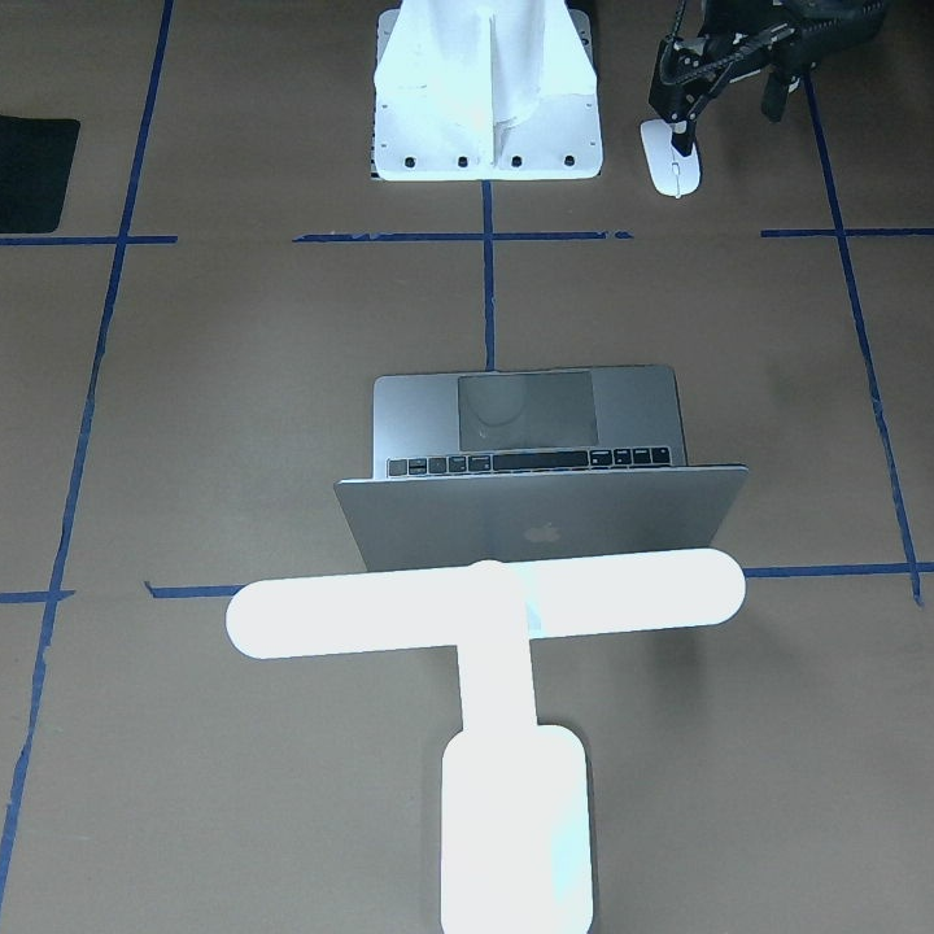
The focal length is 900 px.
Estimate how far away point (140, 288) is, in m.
0.952
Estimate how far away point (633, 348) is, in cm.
94.8
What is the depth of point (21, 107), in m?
1.045
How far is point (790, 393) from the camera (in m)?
0.933
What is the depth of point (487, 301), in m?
0.963
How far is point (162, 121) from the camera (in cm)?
104.6
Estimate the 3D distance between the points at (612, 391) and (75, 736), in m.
0.579
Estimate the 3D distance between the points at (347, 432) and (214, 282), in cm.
23.7
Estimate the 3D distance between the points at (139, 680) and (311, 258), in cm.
46.7
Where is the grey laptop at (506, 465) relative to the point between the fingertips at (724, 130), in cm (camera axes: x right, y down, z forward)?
-19.2, 28.5, 11.0
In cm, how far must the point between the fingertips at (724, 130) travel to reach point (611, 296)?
24.4
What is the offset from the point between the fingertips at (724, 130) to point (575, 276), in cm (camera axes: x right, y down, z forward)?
-12.3, 7.8, 21.3
